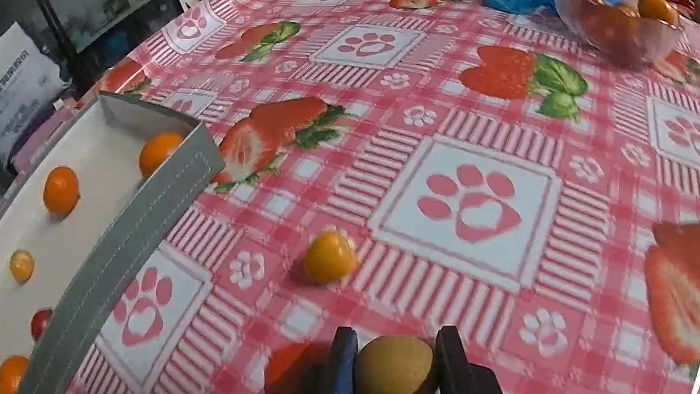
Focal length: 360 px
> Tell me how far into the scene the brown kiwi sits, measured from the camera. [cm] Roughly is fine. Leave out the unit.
10
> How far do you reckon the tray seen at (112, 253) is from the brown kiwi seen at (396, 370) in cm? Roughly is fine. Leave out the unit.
15
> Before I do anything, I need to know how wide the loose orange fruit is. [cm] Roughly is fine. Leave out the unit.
2
